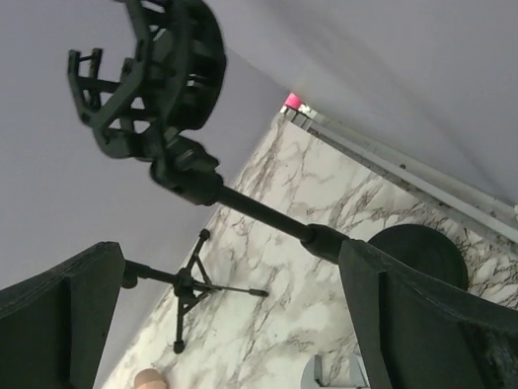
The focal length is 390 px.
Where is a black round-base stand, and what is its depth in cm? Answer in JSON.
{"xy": [415, 245], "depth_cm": 35.9}
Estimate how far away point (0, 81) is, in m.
0.465
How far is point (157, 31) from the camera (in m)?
0.191
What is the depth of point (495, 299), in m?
0.312
